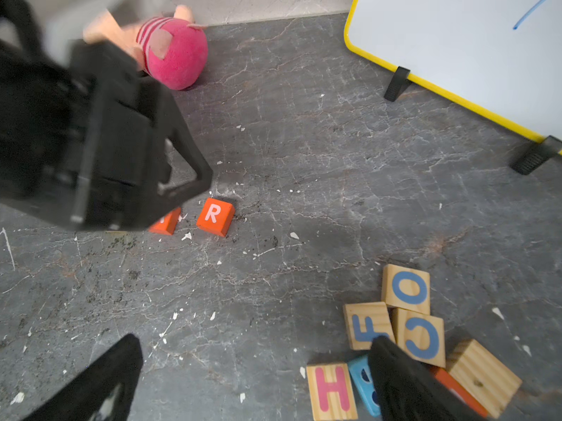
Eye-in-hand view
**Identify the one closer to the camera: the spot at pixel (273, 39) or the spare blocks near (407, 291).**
spare blocks near (407, 291)

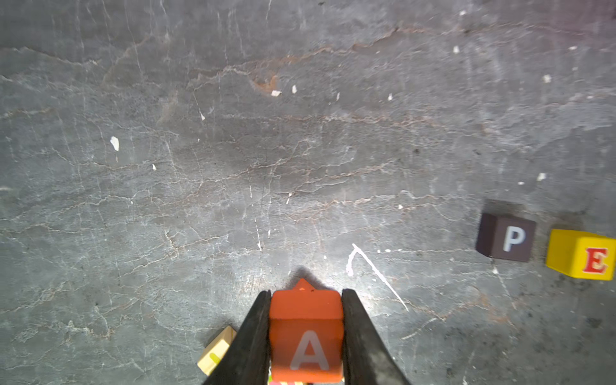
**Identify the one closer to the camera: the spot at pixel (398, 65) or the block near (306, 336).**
block near (306, 336)

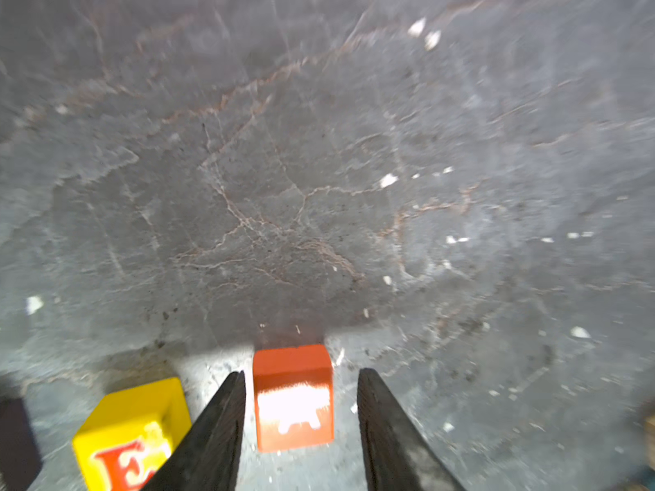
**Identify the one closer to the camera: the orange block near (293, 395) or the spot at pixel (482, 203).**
orange block near (293, 395)

